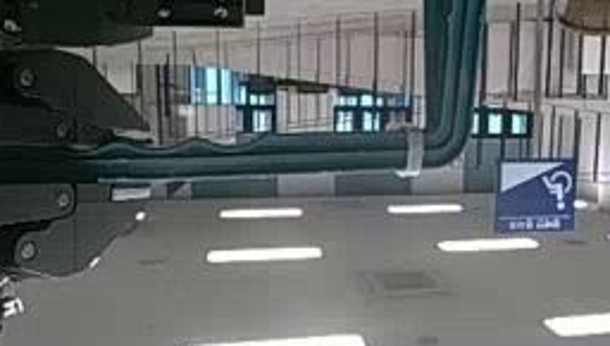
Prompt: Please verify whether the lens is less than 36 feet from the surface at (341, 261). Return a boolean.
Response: True

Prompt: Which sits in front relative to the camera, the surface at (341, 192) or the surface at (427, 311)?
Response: The surface at (427, 311)

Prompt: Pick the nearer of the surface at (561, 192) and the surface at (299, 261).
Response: The surface at (561, 192)

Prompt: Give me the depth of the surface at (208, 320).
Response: 14 feet

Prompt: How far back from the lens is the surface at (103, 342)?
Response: 13 feet

